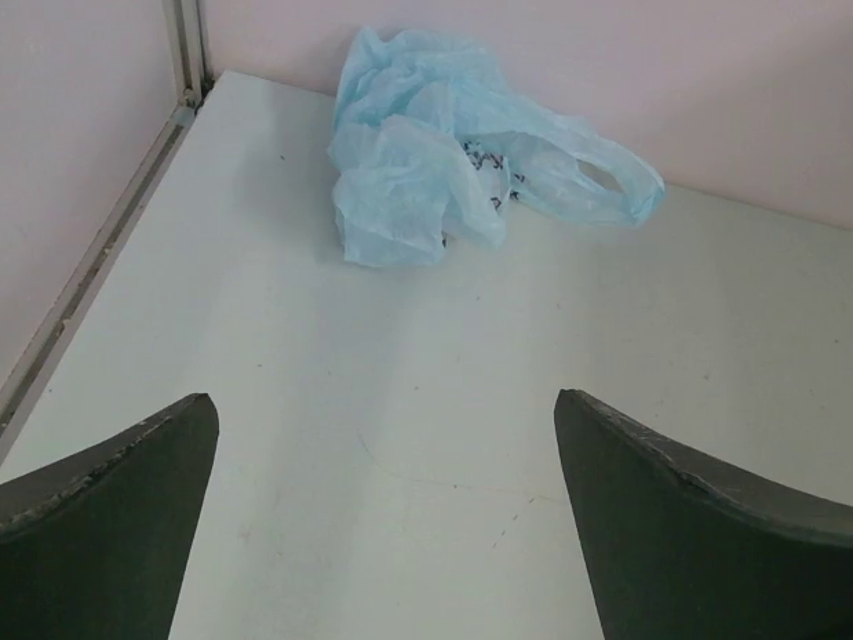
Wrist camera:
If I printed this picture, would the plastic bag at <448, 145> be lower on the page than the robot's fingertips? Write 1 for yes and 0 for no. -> 0
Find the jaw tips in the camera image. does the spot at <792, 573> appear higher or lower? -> lower
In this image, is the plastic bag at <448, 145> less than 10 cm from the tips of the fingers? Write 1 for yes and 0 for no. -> 0
